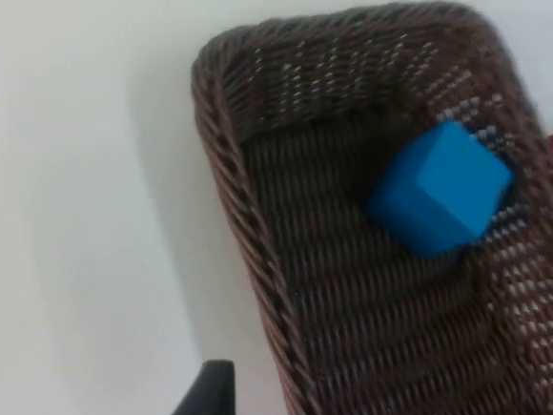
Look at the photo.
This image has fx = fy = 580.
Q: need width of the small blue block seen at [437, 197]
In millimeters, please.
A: Approx. 69 millimeters.
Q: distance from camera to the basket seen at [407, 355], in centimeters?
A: Approx. 34.2 centimeters.
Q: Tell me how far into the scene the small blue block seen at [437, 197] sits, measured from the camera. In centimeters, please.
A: Approx. 30.7 centimeters.
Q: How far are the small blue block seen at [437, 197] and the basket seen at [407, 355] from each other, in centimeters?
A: Approx. 9.6 centimeters.
